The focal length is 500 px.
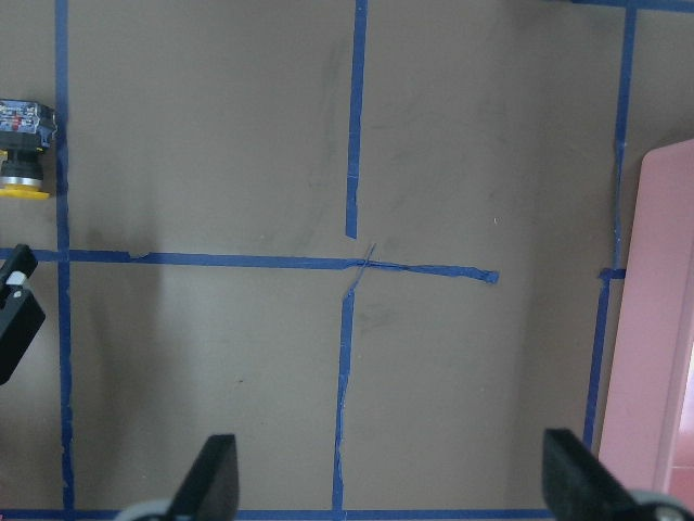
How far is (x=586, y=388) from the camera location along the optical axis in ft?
1.55

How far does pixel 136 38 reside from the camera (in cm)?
40.7

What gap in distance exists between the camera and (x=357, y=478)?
468 mm

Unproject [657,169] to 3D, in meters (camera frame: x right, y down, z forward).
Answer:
(0.262, -0.078, 0.425)

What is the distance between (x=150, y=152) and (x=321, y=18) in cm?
18.0

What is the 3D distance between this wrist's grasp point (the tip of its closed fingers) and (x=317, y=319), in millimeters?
289

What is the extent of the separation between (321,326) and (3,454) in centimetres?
30.3

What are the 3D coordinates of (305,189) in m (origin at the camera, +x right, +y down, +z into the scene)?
(-0.037, -0.062, 0.431)

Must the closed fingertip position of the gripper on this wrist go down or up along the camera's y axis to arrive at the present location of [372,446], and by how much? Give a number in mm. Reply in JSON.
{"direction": "down", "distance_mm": 112}

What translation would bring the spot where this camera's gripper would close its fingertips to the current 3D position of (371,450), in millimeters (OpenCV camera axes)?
(9, 117, 305)

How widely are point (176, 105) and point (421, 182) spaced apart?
0.706ft

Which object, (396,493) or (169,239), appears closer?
(169,239)

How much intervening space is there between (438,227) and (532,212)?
3.38 inches

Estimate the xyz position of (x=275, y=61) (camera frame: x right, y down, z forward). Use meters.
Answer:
(-0.060, -0.166, 0.416)

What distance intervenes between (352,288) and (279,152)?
0.436 feet

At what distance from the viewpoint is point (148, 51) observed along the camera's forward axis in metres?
0.41

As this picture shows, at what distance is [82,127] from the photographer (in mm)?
413

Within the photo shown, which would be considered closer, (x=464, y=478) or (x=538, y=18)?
(x=538, y=18)

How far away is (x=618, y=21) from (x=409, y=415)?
0.39 m

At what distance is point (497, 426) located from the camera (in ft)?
1.55

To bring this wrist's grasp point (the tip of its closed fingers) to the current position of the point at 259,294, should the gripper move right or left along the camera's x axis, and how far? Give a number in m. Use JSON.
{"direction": "left", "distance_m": 0.090}

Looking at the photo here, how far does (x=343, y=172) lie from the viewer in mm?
431

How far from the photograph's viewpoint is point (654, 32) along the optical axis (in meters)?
0.43

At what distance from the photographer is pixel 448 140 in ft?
1.43

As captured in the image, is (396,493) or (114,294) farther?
(396,493)
